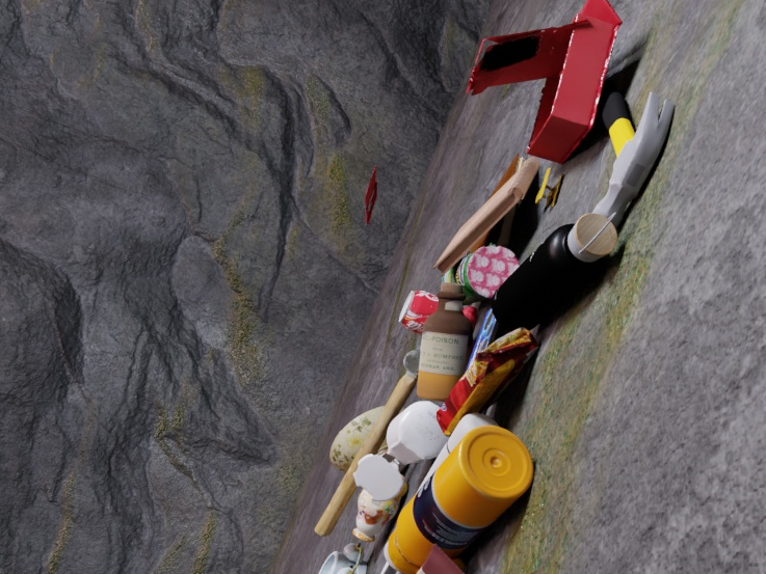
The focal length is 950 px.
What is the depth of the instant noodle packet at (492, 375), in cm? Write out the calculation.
Opposite edges: (530, 330), (438, 424)
Actual size across the view ≈ 14.5 cm
Apparent size = √((530 − 438)² + (424 − 330)²) = 132 px
Distance from the camera = focal length × actual size / apparent size = 950 × 14.5 / 132 = 104.4 cm
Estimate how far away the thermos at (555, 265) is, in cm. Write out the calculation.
Opposite edges: (610, 221), (501, 330)
Actual size across the view ≈ 15.7 cm
Apparent size = √((610 − 501)² + (330 − 221)²) = 154 px
Distance from the camera = focal length × actual size / apparent size = 950 × 15.7 / 154 = 96.9 cm
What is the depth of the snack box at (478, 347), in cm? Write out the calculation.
Opposite edges: (490, 306), (485, 407)
Actual size across the view ≈ 12.6 cm
Apparent size = √((490 − 485)² + (407 − 306)²) = 101 px
Distance from the camera = focal length × actual size / apparent size = 950 × 12.6 / 101 = 118.5 cm
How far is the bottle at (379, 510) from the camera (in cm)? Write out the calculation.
Opposite edges: (402, 477), (373, 541)
Actual size across the view ≈ 10.5 cm
Apparent size = √((402 − 373)² + (541 − 477)²) = 70 px
Distance from the camera = focal length × actual size / apparent size = 950 × 10.5 / 70 = 142.5 cm
